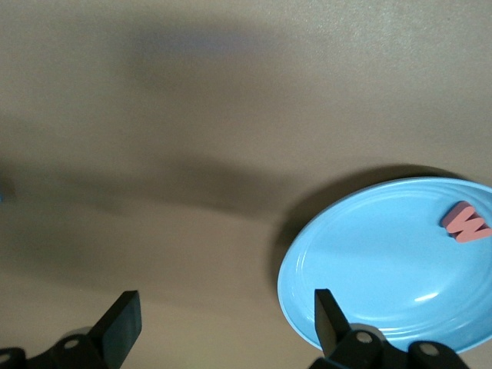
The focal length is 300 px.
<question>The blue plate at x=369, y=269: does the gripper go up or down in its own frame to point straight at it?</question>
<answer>Down.</answer>
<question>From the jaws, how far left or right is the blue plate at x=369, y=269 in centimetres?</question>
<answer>Right: 11.6cm.</answer>
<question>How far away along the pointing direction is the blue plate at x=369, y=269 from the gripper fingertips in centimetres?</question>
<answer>8.7cm.</answer>
